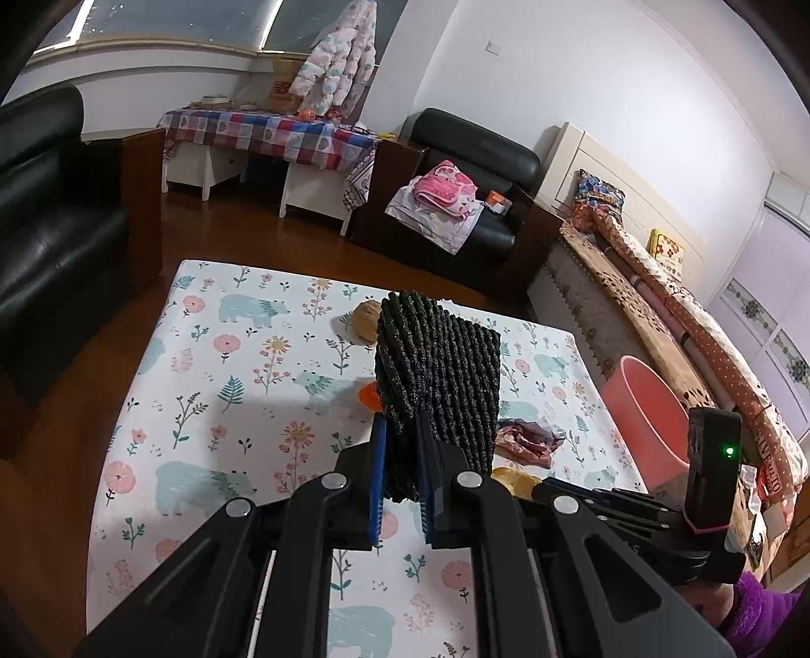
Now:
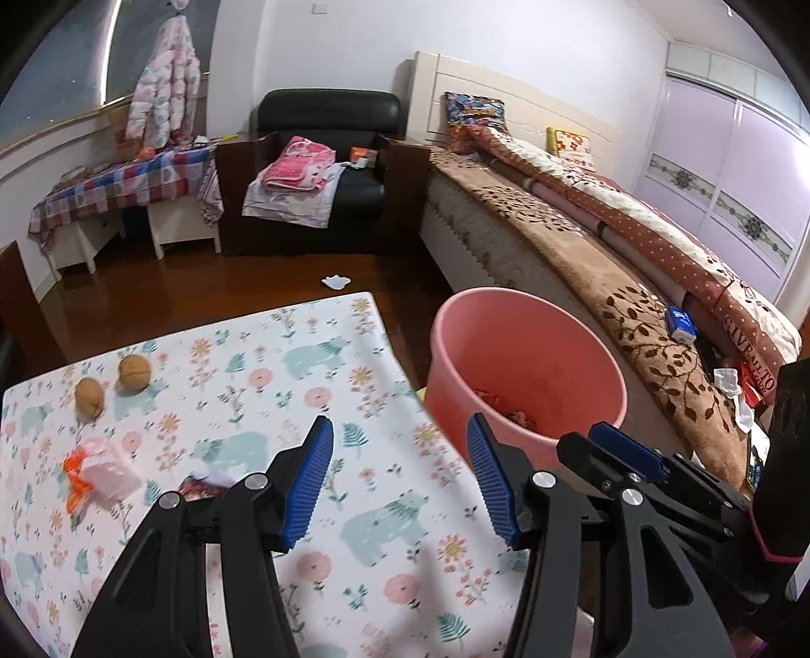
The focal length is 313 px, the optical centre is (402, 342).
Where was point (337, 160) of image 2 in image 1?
[477, 197]
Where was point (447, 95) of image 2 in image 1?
[581, 172]
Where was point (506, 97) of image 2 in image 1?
[628, 191]
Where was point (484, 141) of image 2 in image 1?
[604, 228]
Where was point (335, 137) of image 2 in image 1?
[477, 174]
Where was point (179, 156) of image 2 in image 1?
[342, 133]
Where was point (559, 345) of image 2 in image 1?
[660, 412]
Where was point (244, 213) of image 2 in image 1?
[387, 211]
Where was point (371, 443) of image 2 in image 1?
[590, 432]
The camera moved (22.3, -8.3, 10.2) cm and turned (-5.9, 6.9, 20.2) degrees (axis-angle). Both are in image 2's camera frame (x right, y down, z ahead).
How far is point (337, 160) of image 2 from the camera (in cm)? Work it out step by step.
Match in image 1: (477, 197)
Lens distortion: too large to triangulate
Depth by eye: about 136.7 cm
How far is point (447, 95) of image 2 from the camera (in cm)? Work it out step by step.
Match in image 1: (581, 172)
Lens distortion: too large to triangulate
Depth by eye: about 137.8 cm
